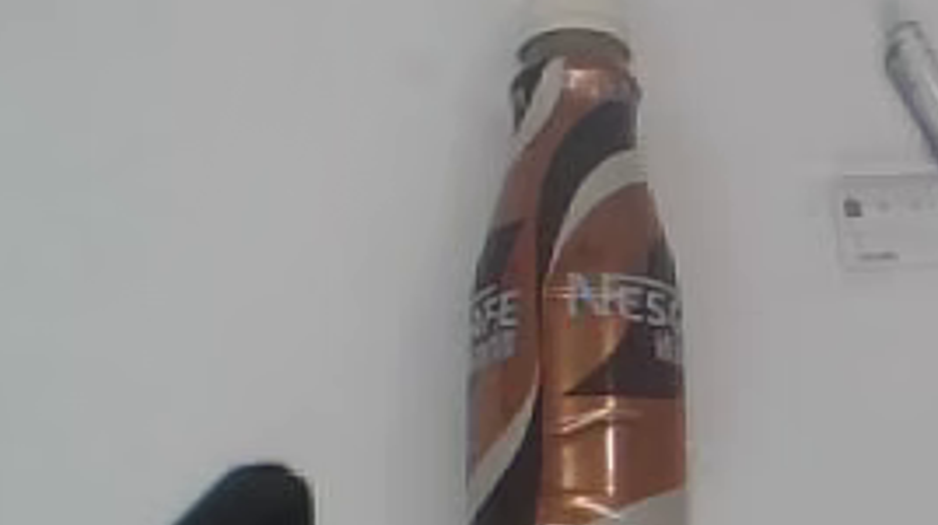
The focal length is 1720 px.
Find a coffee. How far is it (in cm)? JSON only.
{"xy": [579, 313], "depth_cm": 43.7}
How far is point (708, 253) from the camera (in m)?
0.507
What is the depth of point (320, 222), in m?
0.493
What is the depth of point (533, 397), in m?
0.430
